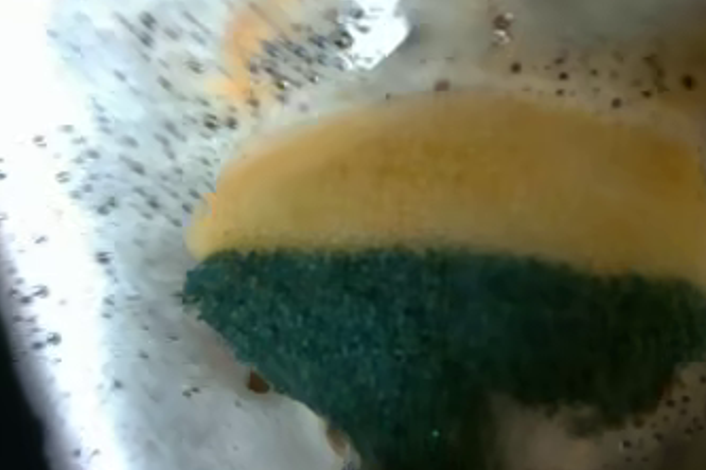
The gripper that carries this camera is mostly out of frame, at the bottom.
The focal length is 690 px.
### Estimate the straight-line distance from the gripper tips to the yellow-green sponge at [454, 263]. In inches, please. Answer in a sentence.
Measured at the fingertips, my distance to the yellow-green sponge at [454, 263] is 1.4 inches.

